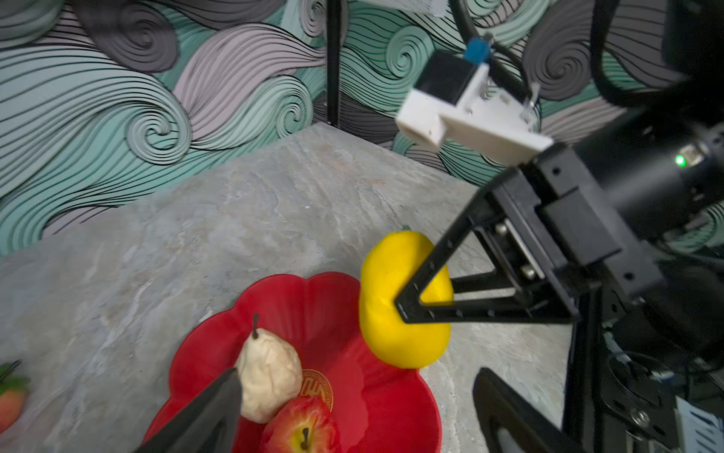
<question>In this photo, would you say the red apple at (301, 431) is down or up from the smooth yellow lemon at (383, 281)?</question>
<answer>down</answer>
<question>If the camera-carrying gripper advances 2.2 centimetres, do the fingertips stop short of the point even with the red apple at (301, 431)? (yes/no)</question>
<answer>yes</answer>
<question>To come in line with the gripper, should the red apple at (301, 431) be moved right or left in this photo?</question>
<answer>right</answer>
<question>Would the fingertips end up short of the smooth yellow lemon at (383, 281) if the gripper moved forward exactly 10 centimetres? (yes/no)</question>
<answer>no</answer>
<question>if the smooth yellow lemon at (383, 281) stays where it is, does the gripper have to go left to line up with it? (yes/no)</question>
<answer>no</answer>
